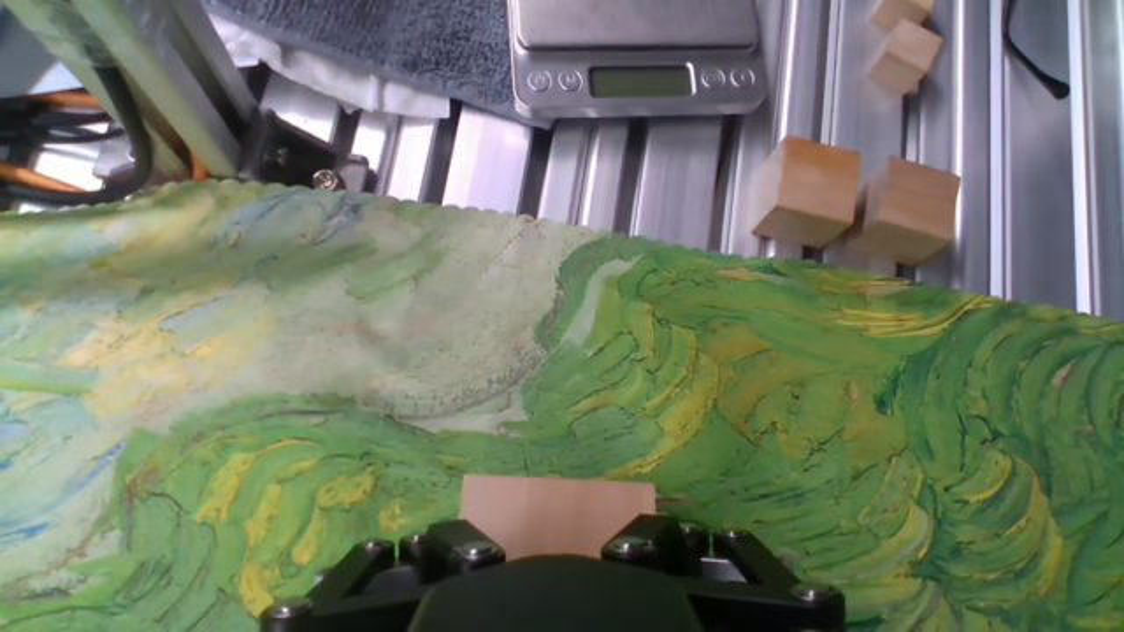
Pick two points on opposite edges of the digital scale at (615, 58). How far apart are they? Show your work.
Real span ≈ 10.5 cm
Opposite edges: (513, 58), (761, 58)
Span in the image = 761 − 513 = 248 px
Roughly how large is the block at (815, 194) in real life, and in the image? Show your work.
Real span ≈ 4.3 cm
Opposite edges: (751, 181), (854, 203)
Span in the image = √((854 − 751)² + (203 − 181)²) = 105 px
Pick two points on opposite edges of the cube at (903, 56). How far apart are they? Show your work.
Real span ≈ 2.1 cm
Opposite edges: (883, 46), (928, 70)
Span in the image = √((928 − 883)² + (70 − 46)²) = 51 px
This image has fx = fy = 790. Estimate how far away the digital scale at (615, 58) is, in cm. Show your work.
Depth = focal length × real span ÷ span in the image = 790 × 10.5 ÷ 248 = 33.4 cm
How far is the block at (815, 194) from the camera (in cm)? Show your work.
Depth = focal length × real span ÷ span in the image = 790 × 4.3 ÷ 105 = 32.4 cm
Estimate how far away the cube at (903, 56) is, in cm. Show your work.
Depth = focal length × real span ÷ span in the image = 790 × 2.1 ÷ 51 = 32.5 cm
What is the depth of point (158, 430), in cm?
28.6
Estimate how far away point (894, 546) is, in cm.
30.1
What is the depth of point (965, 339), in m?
0.327
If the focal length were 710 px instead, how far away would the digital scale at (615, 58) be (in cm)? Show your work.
Depth = focal length × real span ÷ span in the image = 710 × 10.5 ÷ 248 = 30.1 cm
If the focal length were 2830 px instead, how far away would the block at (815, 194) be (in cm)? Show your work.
Depth = focal length × real span ÷ span in the image = 2830 × 4.3 ÷ 105 = 115.9 cm
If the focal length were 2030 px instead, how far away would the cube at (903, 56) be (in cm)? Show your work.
Depth = focal length × real span ÷ span in the image = 2030 × 2.1 ÷ 51 = 83.6 cm
